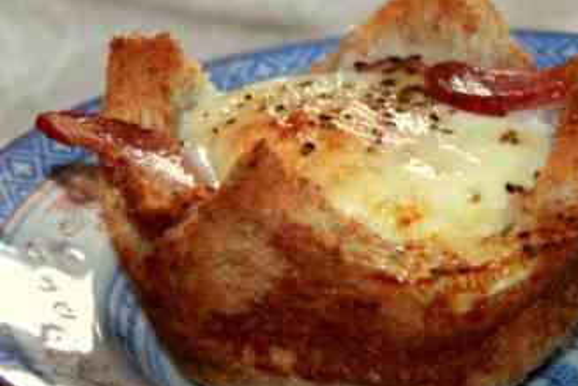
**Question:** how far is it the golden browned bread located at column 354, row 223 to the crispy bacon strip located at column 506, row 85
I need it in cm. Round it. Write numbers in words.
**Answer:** Five centimetres

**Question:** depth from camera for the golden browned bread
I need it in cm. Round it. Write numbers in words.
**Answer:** Thirty-nine centimetres

